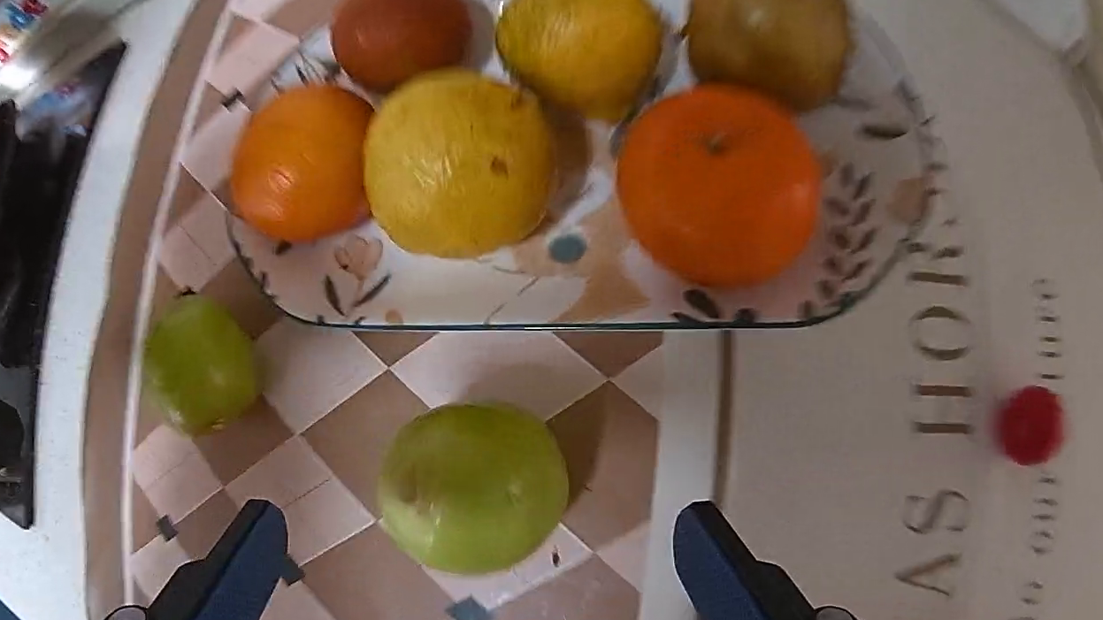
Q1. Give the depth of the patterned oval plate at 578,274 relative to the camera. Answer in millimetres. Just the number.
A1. 181

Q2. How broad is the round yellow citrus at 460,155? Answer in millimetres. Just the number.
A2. 57

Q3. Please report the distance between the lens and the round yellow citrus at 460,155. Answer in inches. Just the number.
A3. 5.6

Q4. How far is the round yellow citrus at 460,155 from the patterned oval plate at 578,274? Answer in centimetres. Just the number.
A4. 6.1

